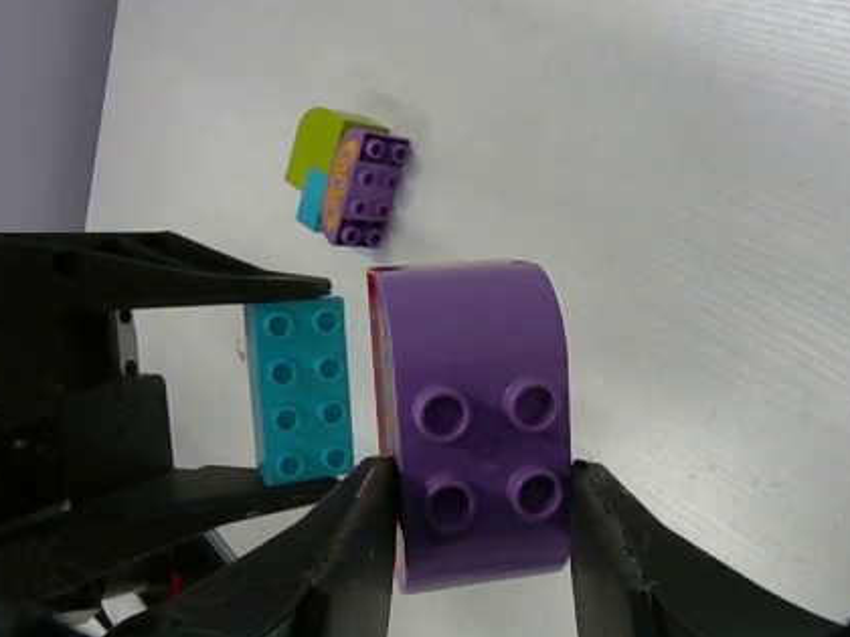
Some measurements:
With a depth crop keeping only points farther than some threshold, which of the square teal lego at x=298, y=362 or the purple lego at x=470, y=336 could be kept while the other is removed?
the square teal lego

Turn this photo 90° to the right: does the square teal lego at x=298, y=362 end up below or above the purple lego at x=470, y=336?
above

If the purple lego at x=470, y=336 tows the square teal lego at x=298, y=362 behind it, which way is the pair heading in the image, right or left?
right

